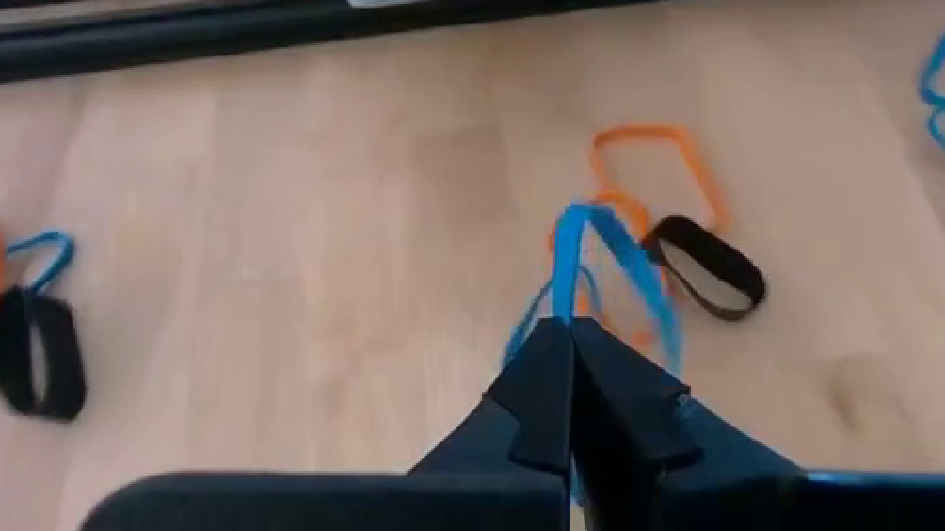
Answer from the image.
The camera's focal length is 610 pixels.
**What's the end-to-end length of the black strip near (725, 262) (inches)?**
In real life, the black strip near (725, 262) is about 2.1 inches long.

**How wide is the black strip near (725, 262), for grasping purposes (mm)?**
To grasp the black strip near (725, 262), the gripper must open about 27 millimetres.

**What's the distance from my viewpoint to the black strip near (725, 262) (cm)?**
Relative to the camera, the black strip near (725, 262) sits at a depth of 24.7 centimetres.

